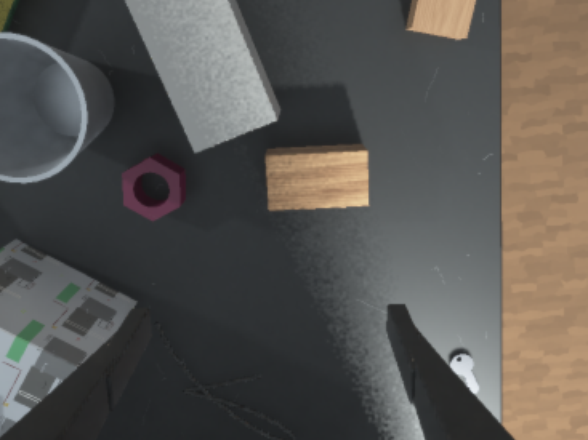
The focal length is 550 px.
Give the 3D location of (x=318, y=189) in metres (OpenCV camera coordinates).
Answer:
(0.016, -0.020, 0.366)

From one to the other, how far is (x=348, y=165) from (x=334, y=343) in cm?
14.9

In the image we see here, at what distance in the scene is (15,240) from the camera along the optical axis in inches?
15.91

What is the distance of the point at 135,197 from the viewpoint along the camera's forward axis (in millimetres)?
377

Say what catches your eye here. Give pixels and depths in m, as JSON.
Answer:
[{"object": "block", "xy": [191, 26], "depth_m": 0.302}, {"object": "cup", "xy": [20, 106], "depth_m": 0.361}, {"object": "nut", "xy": [140, 196], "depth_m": 0.386}, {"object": "key", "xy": [465, 370], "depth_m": 0.433}]

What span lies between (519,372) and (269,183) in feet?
3.40

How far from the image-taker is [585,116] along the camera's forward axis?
1039 mm

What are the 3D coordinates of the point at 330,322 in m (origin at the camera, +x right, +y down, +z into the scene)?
(0.029, 0.078, 0.425)

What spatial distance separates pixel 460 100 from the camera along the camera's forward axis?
0.38m

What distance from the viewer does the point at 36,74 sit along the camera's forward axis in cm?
36.6

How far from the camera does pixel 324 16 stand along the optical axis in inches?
14.26

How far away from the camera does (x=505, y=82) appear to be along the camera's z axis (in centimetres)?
102.2

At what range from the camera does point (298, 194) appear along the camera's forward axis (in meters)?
0.37
